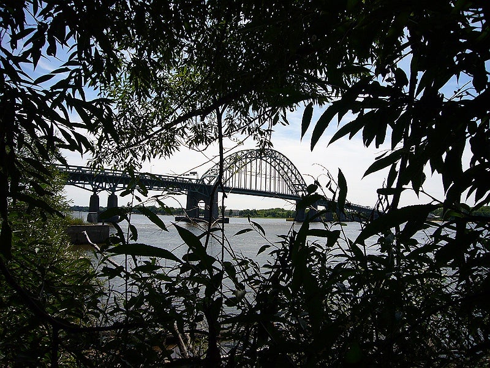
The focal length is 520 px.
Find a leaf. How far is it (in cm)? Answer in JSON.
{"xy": [395, 219], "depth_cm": 67.1}
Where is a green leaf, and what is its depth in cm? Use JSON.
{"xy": [143, 251], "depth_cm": 68.6}
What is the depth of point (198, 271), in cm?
75.6
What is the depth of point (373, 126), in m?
0.742
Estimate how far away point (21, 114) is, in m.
0.885
